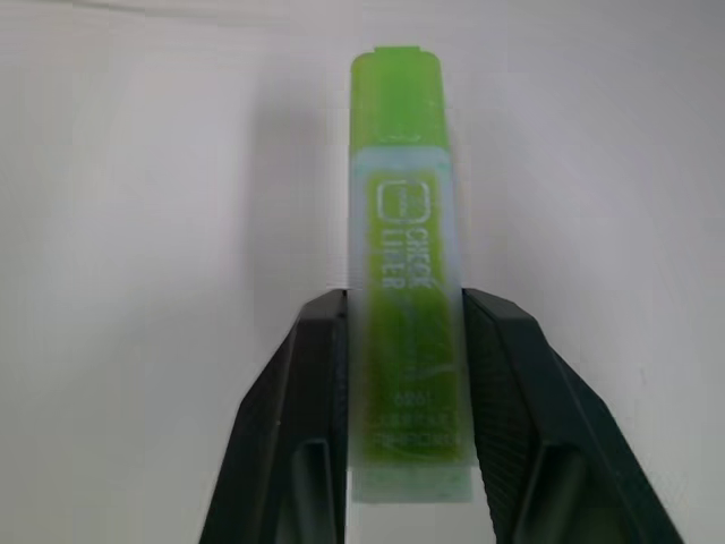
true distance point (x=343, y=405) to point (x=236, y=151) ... 109 millimetres
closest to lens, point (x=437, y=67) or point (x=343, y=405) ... point (x=343, y=405)
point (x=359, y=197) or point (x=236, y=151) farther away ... point (x=236, y=151)
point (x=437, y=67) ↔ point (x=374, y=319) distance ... 62 millimetres
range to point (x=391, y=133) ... 96 millimetres
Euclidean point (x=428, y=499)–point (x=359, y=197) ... 58 millimetres
